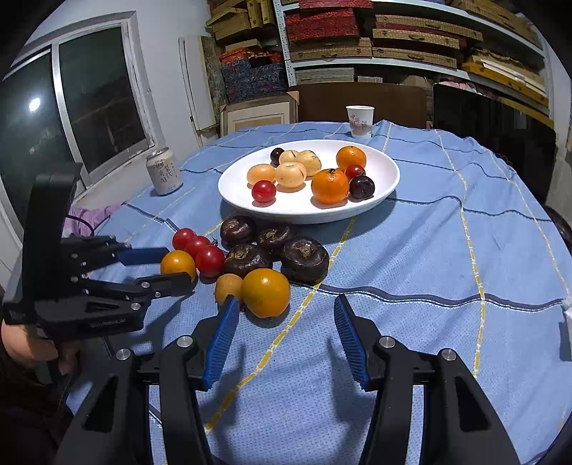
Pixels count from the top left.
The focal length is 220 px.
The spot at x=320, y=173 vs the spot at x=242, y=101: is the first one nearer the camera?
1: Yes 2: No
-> 1
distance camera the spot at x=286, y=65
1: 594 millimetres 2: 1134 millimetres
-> 2
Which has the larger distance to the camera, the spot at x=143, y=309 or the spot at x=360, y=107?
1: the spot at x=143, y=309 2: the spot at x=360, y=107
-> 2
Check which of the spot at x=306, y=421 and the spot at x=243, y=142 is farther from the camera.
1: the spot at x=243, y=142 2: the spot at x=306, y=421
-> 1
